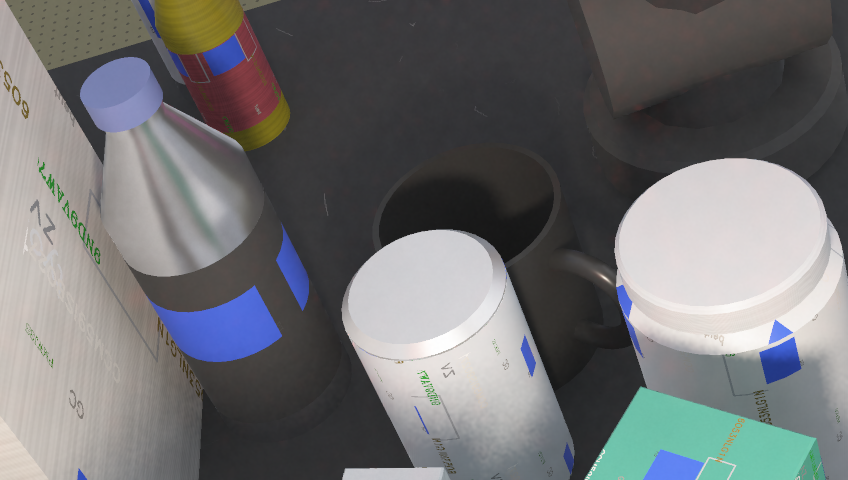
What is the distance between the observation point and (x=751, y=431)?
1.666ft

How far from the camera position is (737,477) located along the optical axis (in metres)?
0.498

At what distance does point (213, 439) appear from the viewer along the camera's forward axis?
0.789 meters

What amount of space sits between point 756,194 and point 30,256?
0.905ft

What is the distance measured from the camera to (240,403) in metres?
0.758

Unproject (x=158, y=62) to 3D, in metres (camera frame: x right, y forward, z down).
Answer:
(-0.160, 1.015, -0.107)

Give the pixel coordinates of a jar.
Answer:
[741,298]

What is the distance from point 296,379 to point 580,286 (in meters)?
0.134

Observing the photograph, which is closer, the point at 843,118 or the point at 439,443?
the point at 439,443

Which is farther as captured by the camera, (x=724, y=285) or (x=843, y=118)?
(x=843, y=118)

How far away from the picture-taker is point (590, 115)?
0.815m

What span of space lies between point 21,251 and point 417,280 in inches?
5.96

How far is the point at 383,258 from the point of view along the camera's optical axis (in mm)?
660

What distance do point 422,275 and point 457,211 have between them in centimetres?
13.1

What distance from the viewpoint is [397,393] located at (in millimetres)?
645

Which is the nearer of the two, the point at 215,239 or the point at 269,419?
the point at 215,239

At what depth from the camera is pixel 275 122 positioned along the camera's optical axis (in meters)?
0.927

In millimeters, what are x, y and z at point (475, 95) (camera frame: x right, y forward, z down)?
(28, 905, -78)
